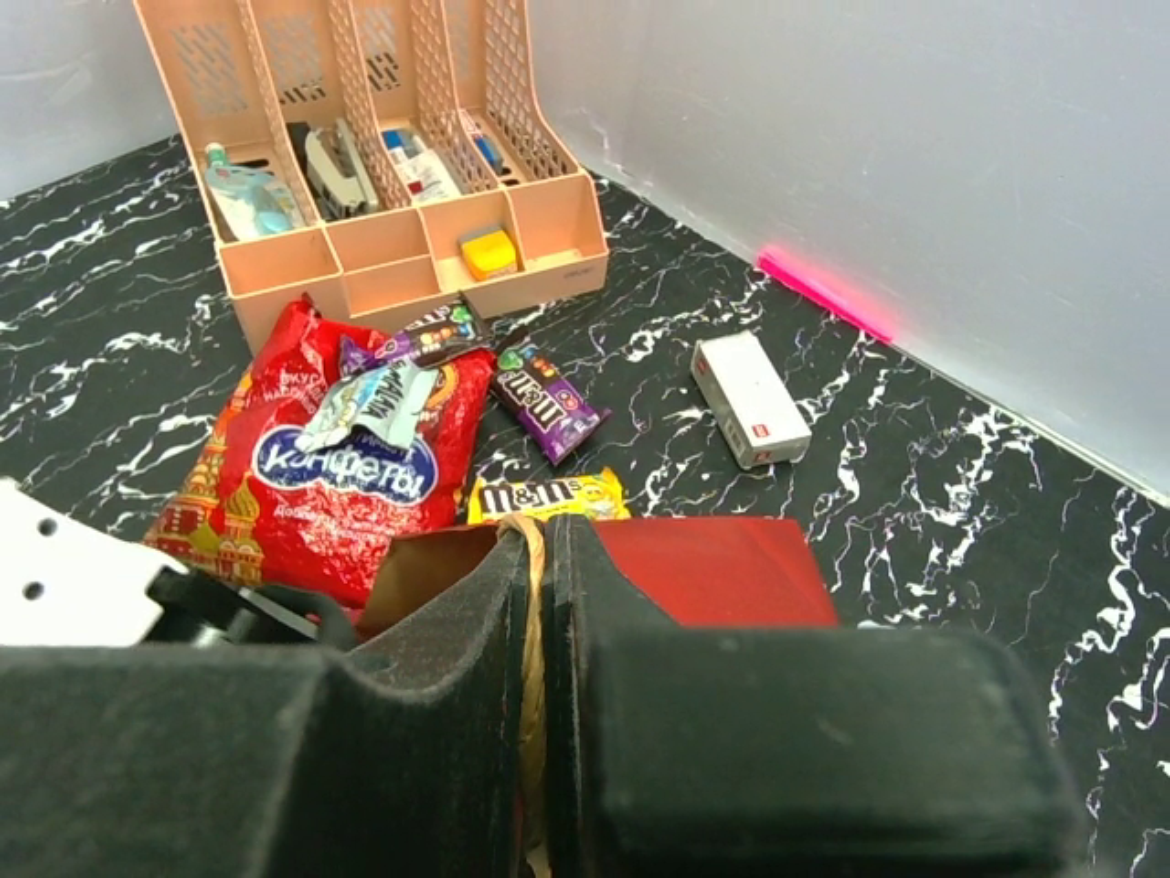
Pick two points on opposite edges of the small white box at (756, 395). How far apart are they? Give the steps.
Actual size ≈ 6.0 cm
Opposite edges: (716, 416), (781, 382)
Size in pixels = sqrt((781 - 716)^2 + (416 - 382)^2) = 73 px
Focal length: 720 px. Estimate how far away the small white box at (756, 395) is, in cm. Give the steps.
Depth = focal length * actual size / size in pixels = 720 * 6.0 / 73 = 59.2 cm
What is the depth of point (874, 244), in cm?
67.2
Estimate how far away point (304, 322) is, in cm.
51.8
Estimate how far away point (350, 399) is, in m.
0.48
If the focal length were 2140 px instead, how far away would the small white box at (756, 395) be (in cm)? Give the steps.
Depth = focal length * actual size / size in pixels = 2140 * 6.0 / 73 = 175.9 cm
